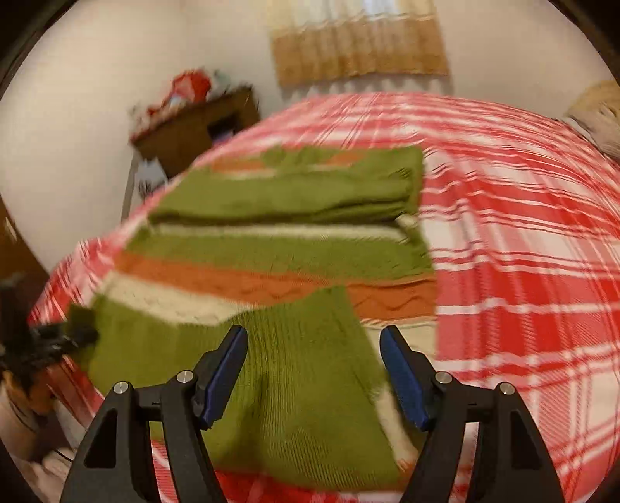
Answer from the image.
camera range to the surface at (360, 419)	10.3 centimeters
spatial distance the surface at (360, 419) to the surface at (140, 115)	213.6 centimeters
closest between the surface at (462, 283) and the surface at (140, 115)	the surface at (462, 283)
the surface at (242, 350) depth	10.5 centimeters
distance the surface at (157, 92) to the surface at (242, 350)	246.3 centimeters
